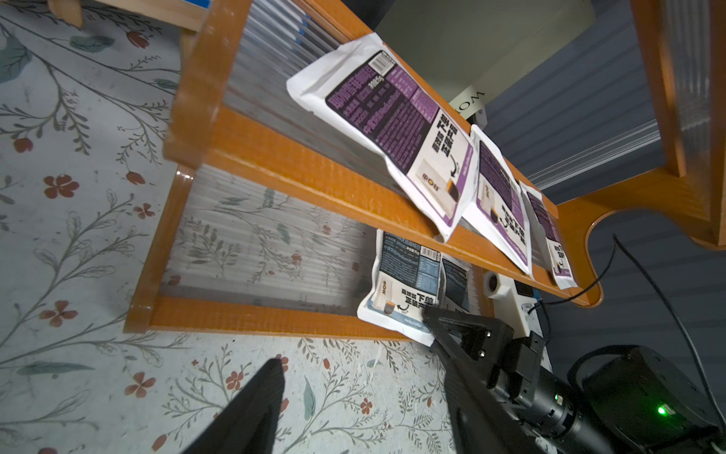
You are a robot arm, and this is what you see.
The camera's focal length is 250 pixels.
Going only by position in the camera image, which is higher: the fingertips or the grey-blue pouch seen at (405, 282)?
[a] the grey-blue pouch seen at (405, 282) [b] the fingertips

a

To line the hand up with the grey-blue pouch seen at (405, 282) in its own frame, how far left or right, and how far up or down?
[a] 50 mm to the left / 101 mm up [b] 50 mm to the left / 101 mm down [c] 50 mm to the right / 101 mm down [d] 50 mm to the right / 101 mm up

c

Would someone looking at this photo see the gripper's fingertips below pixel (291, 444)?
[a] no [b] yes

a

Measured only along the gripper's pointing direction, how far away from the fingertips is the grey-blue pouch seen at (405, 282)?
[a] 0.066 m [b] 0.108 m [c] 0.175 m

c

